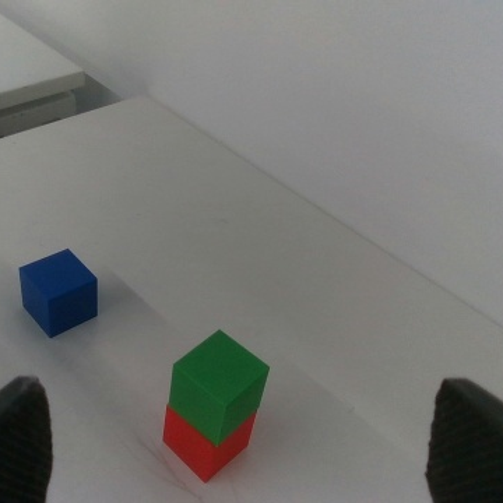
Input: Is the green cube at <218, 379> still farther away than 20 cm along the line the tool tip is pointing? Answer yes or no.
Output: yes
